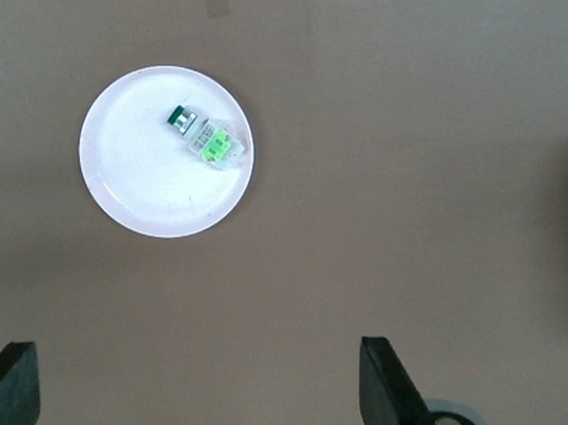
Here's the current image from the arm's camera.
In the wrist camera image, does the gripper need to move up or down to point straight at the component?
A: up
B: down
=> A
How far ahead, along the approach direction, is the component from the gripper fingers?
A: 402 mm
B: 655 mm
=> A
